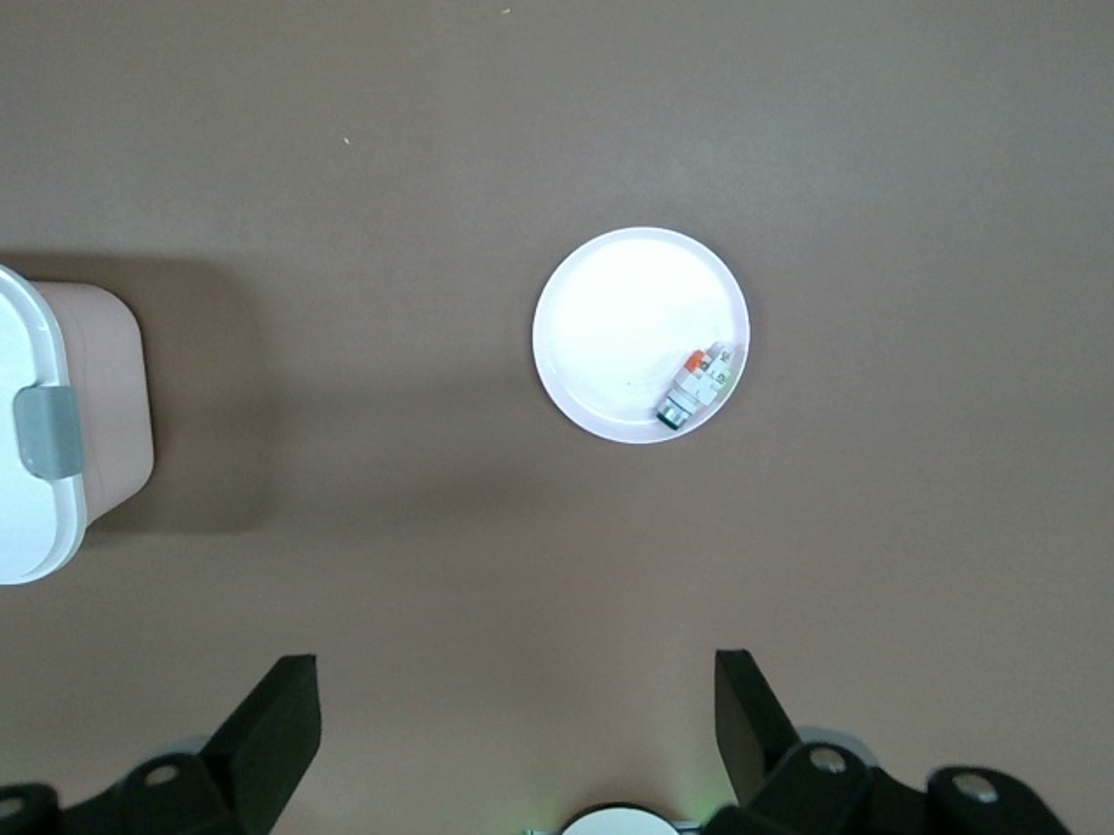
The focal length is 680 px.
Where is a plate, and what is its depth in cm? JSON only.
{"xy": [644, 296], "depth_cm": 57.8}
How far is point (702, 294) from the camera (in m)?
0.575
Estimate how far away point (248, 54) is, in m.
0.549
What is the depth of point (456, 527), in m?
0.635
